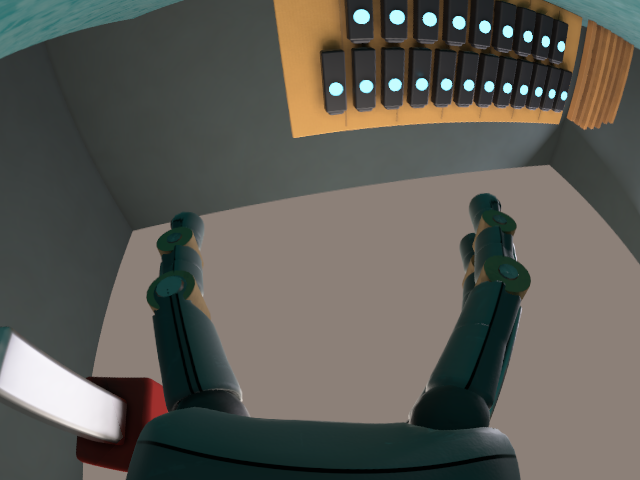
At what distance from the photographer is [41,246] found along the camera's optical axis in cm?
124.3

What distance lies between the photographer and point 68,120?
1527mm

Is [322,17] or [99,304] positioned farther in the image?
[99,304]

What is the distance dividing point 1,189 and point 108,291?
4.056 ft

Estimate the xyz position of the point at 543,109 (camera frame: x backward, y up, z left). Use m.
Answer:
(-1.000, 0.620, -1.061)

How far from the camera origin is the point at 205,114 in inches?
74.31

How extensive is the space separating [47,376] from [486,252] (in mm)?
152

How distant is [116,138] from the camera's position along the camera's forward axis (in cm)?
181.8

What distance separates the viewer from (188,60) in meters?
1.57

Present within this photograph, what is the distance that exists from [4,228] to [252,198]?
1.98m

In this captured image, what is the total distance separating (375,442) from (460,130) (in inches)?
110.63

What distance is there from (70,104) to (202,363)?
261.3 centimetres

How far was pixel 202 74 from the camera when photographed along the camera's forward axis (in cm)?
167.1

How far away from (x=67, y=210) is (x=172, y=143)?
96.9 cm

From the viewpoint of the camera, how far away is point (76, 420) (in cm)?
6.7

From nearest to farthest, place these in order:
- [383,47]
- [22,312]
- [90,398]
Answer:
[90,398] < [383,47] < [22,312]

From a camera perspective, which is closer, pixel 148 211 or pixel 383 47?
pixel 383 47

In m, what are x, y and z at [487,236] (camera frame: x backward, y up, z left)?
(-0.082, 0.001, -0.053)

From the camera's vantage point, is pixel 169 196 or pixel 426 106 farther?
pixel 169 196

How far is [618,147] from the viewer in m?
1.67

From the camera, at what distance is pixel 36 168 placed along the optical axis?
1.22m

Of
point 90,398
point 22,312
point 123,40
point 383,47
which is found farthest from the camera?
point 123,40

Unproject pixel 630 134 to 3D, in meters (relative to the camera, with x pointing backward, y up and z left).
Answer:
(-1.479, 0.995, -2.928)
